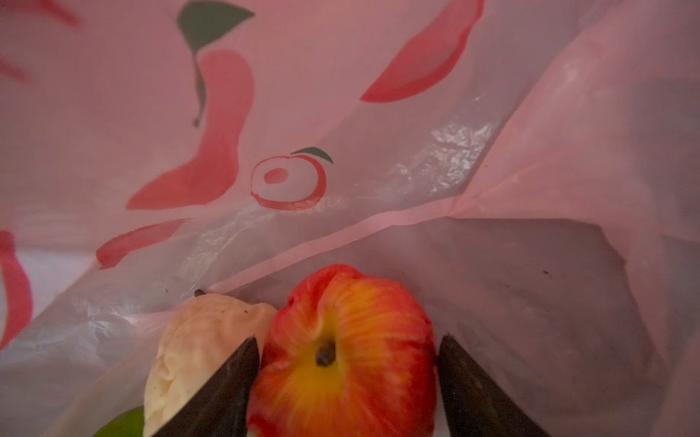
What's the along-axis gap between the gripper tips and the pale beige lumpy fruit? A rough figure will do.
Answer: 24 millimetres
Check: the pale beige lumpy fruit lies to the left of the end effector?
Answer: yes
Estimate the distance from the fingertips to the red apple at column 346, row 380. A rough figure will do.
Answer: 17 millimetres
